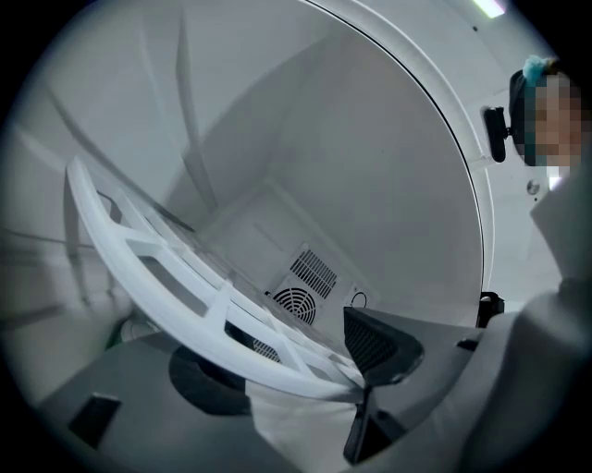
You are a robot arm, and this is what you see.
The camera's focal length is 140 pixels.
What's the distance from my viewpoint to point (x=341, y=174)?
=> Roughly 13.0 cm.
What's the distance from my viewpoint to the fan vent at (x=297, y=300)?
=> Roughly 19.5 cm.
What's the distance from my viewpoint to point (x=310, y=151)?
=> Roughly 13.1 cm.
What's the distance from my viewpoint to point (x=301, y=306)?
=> Roughly 19.5 cm.
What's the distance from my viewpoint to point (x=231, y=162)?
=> Roughly 9.8 cm.
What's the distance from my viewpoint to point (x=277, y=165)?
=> Roughly 17.4 cm.
